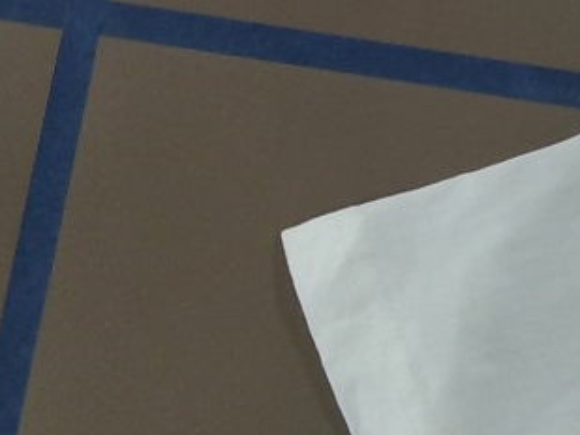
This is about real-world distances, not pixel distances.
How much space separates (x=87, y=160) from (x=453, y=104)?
9.5cm

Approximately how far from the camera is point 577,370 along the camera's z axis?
8.42 inches

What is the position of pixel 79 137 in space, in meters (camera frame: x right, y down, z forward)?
(-0.054, -0.021, 0.230)

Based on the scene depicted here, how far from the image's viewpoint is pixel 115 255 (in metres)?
0.226

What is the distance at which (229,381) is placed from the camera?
22.1 centimetres

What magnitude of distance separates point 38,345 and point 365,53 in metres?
0.111

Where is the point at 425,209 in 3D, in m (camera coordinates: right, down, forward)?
(0.034, -0.002, 0.221)

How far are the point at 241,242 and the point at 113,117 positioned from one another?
0.047 metres

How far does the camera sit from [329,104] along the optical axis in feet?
0.741

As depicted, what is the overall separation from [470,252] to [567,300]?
0.027 m

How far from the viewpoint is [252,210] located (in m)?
0.225

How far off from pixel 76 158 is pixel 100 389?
5.8 centimetres

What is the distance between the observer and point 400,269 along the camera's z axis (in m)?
0.220

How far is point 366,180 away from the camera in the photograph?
22.3cm

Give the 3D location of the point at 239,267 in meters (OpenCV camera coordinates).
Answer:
(-0.013, 0.012, 0.224)

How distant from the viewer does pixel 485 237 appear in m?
0.219

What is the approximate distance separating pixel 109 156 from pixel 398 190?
0.245 ft

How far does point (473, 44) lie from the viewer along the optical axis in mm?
225
